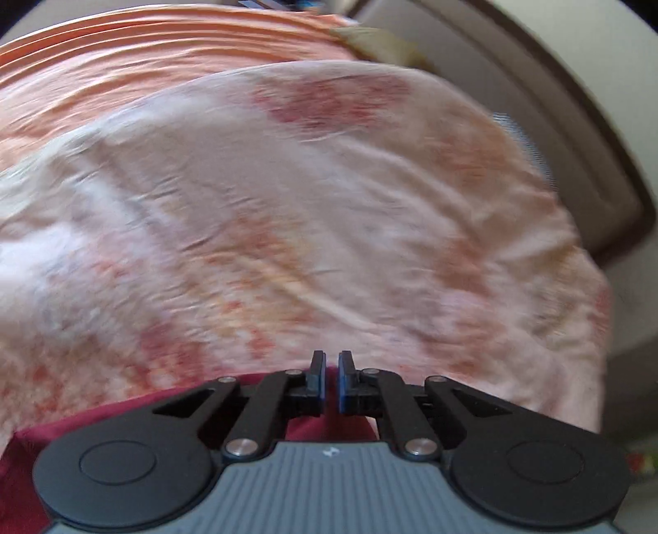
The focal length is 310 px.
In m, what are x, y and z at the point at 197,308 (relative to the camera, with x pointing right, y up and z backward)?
(-0.085, -0.015, -0.181)

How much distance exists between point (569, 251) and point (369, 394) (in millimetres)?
704

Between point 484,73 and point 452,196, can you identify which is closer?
point 452,196

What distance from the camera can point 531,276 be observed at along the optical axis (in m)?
0.459

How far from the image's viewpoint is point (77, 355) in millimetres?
117

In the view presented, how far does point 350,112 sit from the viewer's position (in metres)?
0.343

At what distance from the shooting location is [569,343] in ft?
1.426

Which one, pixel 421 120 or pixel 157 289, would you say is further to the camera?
pixel 421 120

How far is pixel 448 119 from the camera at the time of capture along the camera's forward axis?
0.421 meters

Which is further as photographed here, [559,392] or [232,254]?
[559,392]

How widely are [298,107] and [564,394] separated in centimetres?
56.8

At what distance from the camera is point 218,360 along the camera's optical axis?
17.1 centimetres

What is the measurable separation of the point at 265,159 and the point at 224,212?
74 millimetres

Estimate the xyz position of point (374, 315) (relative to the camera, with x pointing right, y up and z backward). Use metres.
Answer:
(0.037, -0.026, -0.255)

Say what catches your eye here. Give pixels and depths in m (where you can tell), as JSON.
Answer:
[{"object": "maroon garment", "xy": [62, 423]}, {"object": "orange sheet", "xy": [156, 54], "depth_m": 0.437}]

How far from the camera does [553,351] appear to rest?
381 millimetres

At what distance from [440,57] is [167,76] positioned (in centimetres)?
114.8

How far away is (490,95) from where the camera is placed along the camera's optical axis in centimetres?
97.0
